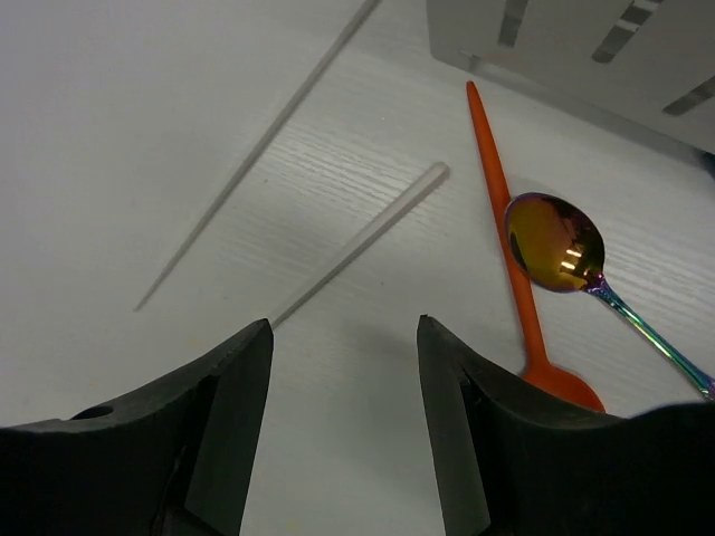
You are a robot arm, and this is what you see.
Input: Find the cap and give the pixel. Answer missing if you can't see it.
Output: missing
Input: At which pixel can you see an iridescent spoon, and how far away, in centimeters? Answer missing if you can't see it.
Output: [555, 242], 18.0 cm
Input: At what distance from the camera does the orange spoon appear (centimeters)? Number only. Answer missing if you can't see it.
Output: 18.6
